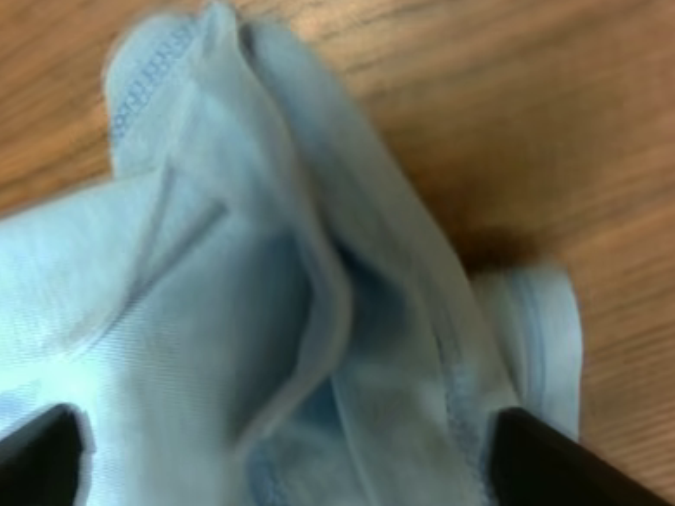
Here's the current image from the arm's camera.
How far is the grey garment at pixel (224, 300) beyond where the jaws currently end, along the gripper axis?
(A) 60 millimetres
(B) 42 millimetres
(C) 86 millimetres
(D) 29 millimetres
(A)
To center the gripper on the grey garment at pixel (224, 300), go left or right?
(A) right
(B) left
(B)
